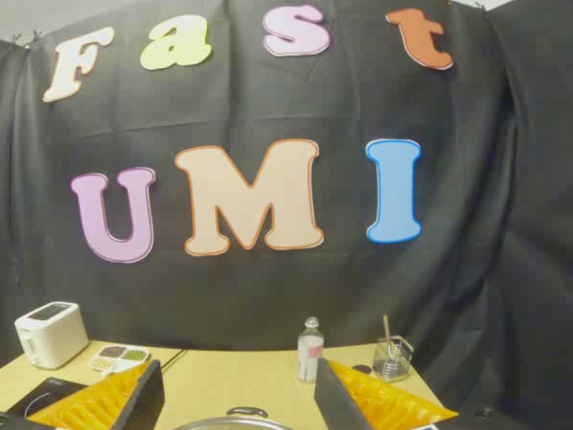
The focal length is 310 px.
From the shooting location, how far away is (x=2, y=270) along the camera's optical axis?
689 millimetres

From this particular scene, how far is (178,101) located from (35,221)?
0.626 m

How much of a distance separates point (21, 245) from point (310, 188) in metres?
0.956

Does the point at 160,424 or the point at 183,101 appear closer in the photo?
the point at 160,424

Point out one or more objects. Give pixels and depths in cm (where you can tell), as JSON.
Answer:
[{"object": "bottle", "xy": [309, 350], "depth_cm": 63.5}, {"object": "table", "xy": [209, 380], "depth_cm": 63.7}, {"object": "glass", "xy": [393, 358]}]

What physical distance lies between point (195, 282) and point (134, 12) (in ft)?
3.336

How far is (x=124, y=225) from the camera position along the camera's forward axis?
2.490 feet

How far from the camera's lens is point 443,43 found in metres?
0.777

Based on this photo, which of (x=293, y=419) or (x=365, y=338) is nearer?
(x=293, y=419)

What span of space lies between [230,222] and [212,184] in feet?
0.388

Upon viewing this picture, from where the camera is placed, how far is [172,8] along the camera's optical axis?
722 mm

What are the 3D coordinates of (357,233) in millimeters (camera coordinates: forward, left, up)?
(800, -190, -54)

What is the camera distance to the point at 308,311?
2.656 feet

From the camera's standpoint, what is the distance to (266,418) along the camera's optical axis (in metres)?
0.501

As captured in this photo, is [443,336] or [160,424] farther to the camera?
[443,336]

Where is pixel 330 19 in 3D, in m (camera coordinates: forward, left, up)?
(0.755, -0.164, 0.675)

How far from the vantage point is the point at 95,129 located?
0.736 metres

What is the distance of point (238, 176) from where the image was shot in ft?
2.511
